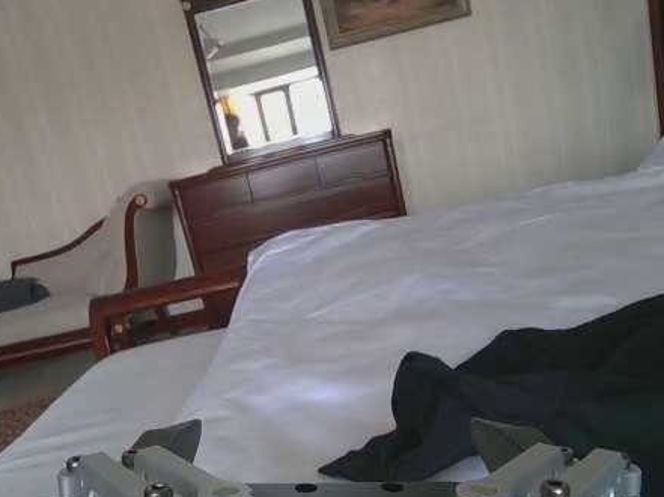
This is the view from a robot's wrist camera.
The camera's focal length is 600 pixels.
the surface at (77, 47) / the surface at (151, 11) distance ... 1.5 ft
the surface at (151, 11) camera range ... 11.1 ft
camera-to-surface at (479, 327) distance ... 1.9 ft
